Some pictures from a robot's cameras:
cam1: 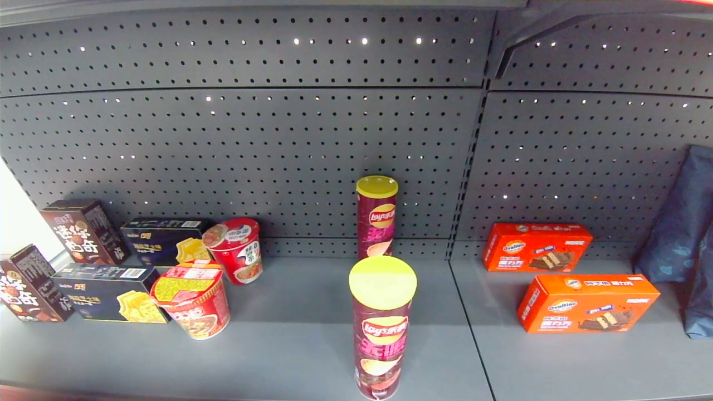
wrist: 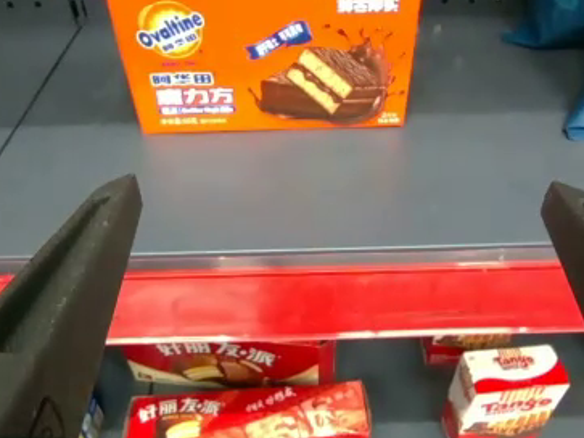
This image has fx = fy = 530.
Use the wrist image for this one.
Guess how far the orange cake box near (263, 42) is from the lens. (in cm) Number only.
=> 30.1
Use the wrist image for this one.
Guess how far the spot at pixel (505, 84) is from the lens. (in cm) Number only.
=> 37.1
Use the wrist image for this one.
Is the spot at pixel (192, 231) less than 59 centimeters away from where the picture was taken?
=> yep
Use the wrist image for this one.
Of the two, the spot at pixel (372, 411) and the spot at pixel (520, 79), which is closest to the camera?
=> spot at pixel (520, 79)
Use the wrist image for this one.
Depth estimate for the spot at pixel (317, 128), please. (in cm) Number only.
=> 33.8
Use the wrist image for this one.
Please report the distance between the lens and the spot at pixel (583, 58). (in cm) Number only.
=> 39.0
